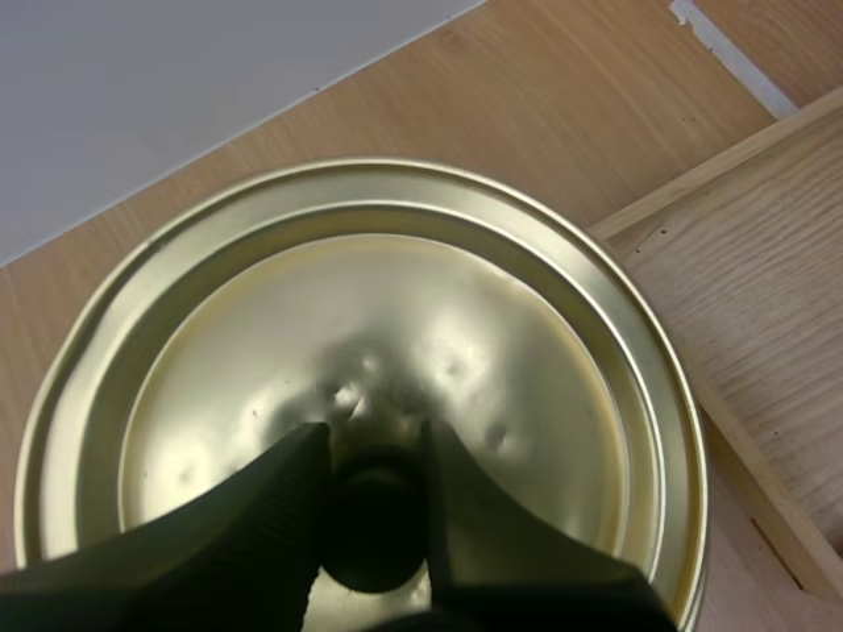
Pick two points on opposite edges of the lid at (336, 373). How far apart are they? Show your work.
Actual span ≈ 16.8 cm
Edge pixels: (63, 348), (693, 407)
Apparent span = √((693 − 63)² + (407 − 348)²) = 633 px
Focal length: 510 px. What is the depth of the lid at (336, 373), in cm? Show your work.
Distance = focal length × actual span / apparent span = 510 × 16.8 / 633 = 13.5 cm
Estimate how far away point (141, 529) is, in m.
0.07
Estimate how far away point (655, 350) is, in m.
0.14
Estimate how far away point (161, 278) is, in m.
0.14
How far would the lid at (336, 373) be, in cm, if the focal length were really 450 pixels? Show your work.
Distance = focal length × actual span / apparent span = 450 × 16.8 / 633 = 11.9 cm
